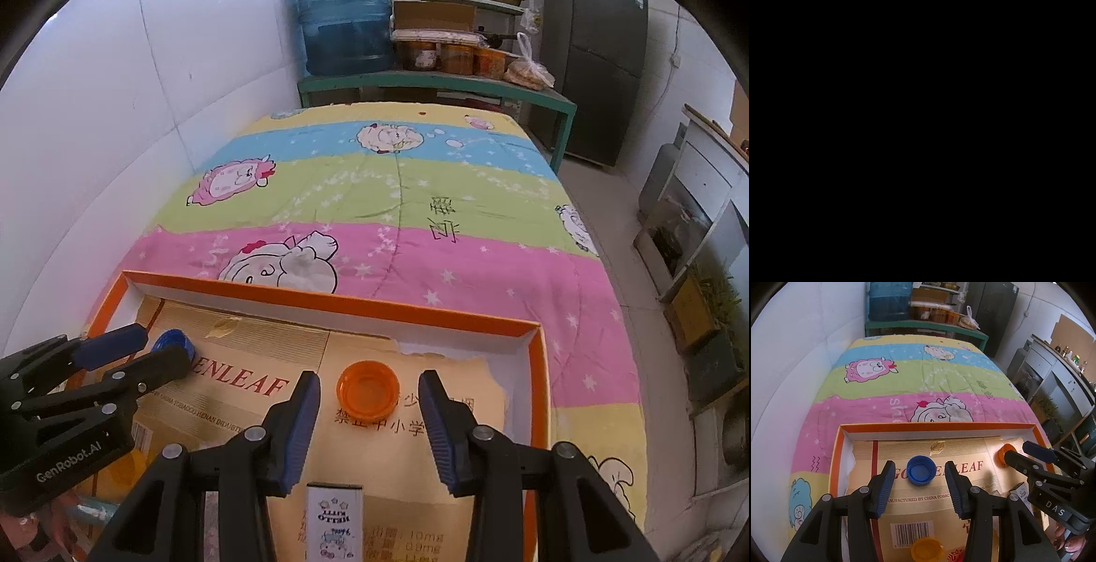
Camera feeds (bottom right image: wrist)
What would you say the width of the blue cap at (921, 473) is, in cm?
=> 3 cm
Order the quilt at (902, 383) and the blue cap at (921, 473) by distance to the camera: which is closest?
=> the blue cap
